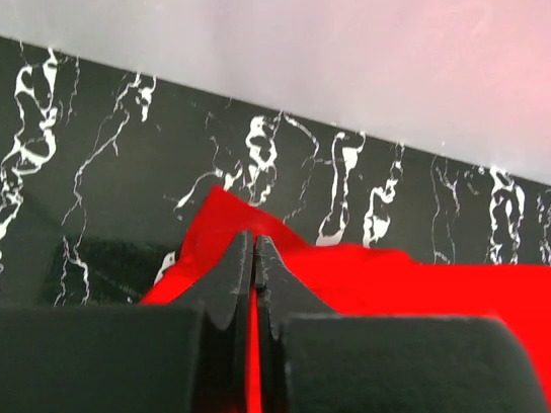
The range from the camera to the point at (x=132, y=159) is 27 cm.
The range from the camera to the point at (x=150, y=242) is 26 cm.
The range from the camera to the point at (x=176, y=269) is 26 cm.
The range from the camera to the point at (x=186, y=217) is 27 cm.
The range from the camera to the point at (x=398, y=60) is 24 cm.
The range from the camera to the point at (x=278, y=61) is 26 cm.
